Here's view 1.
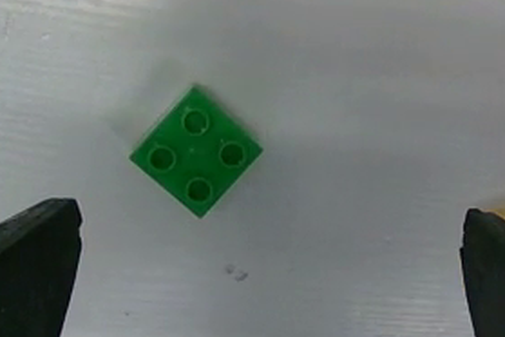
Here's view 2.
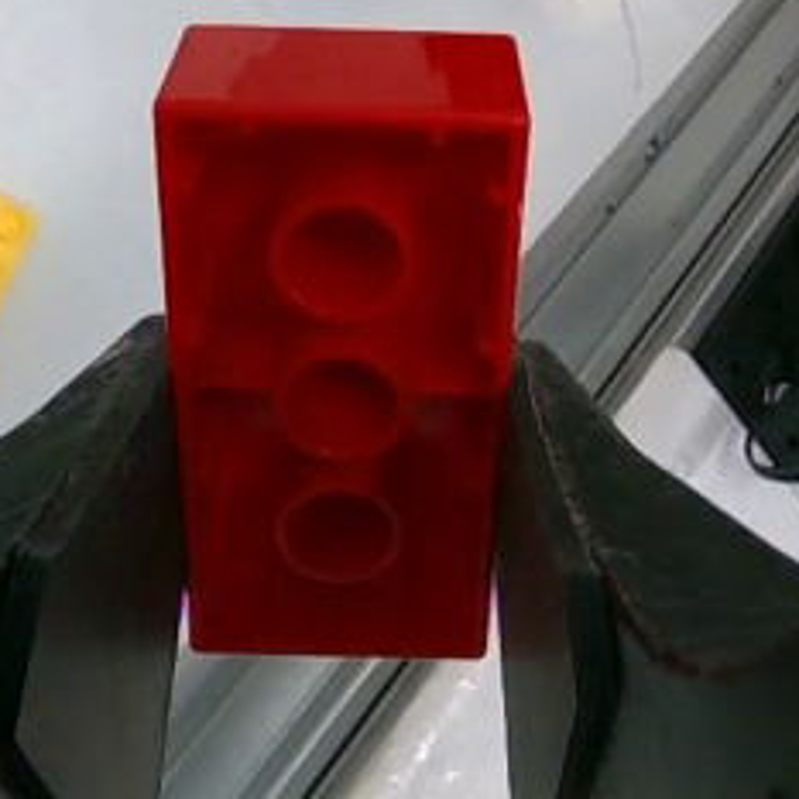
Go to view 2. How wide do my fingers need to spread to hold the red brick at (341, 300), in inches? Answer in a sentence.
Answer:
Edge to edge, the red brick at (341, 300) spans 1.3 in.
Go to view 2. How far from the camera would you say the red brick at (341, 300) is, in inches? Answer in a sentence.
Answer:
The range from the camera to the red brick at (341, 300) is 4.9 in.
